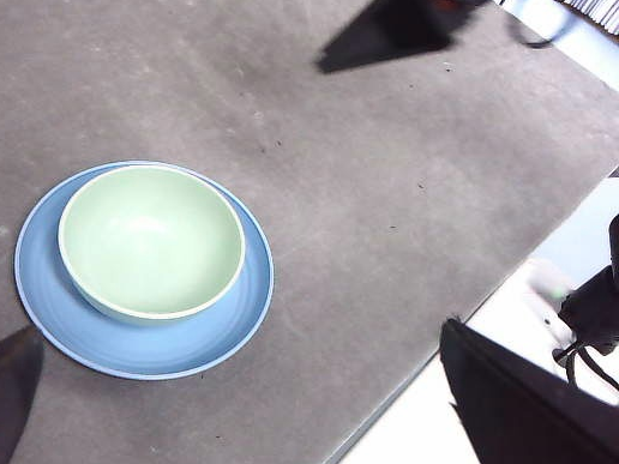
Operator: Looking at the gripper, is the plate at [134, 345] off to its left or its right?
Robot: left
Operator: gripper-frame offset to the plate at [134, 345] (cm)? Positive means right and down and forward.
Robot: (-8.1, 16.4, 23.3)
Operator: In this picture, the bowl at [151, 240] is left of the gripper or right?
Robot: left
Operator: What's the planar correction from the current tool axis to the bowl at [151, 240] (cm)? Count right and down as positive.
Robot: (-7.8, 11.4)
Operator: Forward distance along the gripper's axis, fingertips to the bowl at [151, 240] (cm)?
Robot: 31.0
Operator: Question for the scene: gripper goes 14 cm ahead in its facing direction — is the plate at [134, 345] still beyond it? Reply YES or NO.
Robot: YES.
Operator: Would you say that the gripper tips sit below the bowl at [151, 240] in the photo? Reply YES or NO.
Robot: YES.
